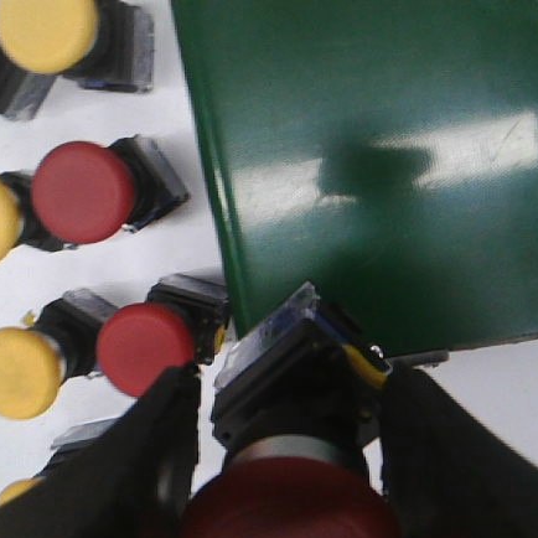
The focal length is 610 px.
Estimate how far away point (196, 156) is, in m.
0.292
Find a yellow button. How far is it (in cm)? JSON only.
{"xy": [46, 36], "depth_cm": 22.2}
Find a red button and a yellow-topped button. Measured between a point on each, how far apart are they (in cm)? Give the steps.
Red button: at (84, 191), depth ≈ 22.7 cm
Yellow-topped button: at (15, 366), depth ≈ 24.3 cm
Difference across the image ≈ 7.5 cm
Depth difference = 24.3 - 22.7 = 1.6 cm
Total distance = √(difference across the image² + depth difference²) = √(7.5² + 1.6²) = 7.7 cm
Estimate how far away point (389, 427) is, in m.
0.122
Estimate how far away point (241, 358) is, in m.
0.146
